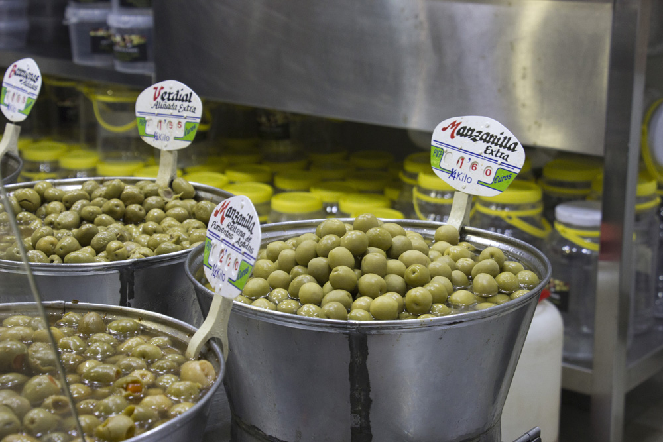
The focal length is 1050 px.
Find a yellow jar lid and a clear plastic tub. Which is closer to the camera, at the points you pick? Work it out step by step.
Yellow jar lid: at (517, 193), depth ≈ 174.6 cm
Clear plastic tub: at (132, 42), depth ≈ 219.9 cm
Depths: 174.6 < 219.9
Answer: yellow jar lid
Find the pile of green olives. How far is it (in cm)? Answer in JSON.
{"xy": [382, 272], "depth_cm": 122.5}
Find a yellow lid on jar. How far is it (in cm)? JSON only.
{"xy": [571, 170], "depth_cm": 182.4}
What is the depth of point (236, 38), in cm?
199.3
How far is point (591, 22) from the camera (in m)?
1.570
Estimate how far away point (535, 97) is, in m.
1.640
